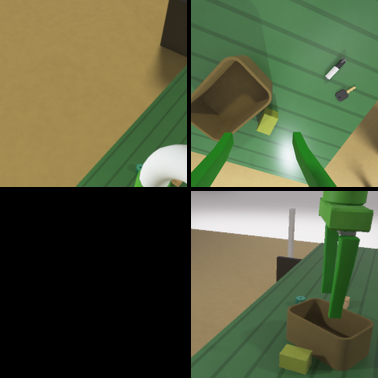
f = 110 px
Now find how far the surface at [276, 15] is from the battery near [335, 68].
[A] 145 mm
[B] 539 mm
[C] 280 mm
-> [A] 145 mm
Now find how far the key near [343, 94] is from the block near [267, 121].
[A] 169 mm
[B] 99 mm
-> [A] 169 mm
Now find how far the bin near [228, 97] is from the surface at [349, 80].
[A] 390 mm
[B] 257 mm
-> [B] 257 mm
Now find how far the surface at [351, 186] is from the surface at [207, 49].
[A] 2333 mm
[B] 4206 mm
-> [A] 2333 mm
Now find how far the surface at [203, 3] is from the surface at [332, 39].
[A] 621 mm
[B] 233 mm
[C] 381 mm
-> [B] 233 mm
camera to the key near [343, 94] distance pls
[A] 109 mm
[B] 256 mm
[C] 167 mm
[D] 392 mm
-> [B] 256 mm
